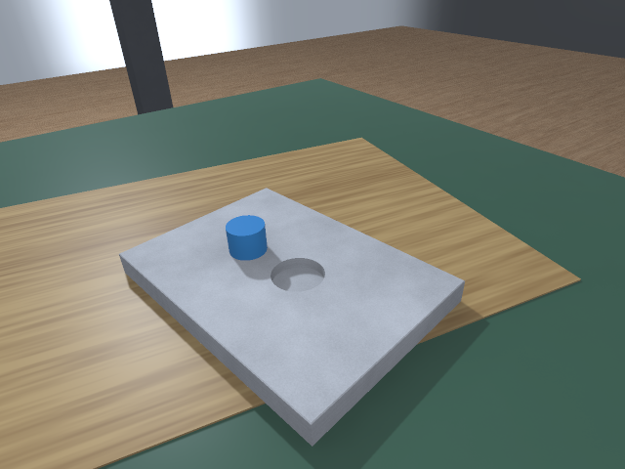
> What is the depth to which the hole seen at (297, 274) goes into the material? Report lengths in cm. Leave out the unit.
0.7
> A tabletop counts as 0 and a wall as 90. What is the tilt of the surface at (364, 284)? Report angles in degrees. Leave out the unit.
0
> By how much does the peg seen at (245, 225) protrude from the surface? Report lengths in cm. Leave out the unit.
1.9
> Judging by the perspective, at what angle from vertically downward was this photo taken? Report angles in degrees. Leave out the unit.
57
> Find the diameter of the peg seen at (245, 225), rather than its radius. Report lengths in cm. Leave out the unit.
2.5
